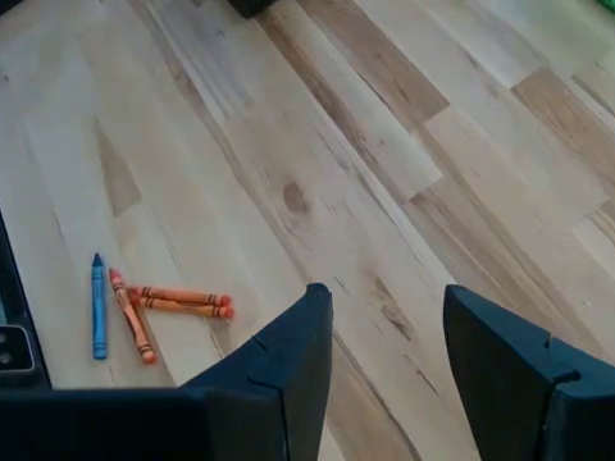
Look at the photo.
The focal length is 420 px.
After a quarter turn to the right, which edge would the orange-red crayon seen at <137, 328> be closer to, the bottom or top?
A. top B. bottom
A
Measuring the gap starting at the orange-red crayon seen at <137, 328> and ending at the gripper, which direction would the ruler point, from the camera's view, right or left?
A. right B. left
A
